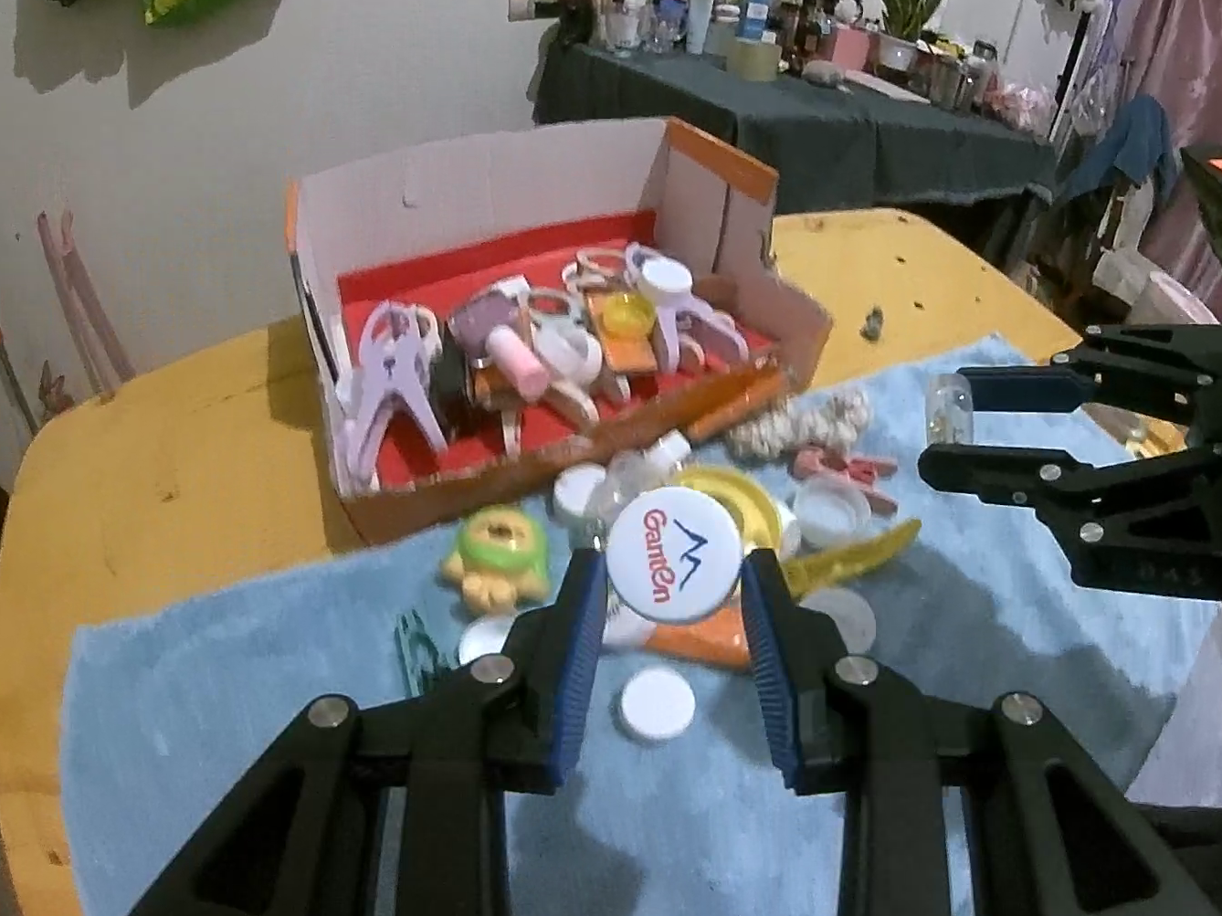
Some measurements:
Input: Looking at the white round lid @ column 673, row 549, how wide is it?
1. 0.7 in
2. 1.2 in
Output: 2.
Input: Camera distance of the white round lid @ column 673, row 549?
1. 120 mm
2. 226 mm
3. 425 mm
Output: 1.
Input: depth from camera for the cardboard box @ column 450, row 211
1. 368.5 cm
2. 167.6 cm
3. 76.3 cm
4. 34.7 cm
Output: 4.
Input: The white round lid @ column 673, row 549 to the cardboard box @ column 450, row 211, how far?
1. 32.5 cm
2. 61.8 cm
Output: 1.
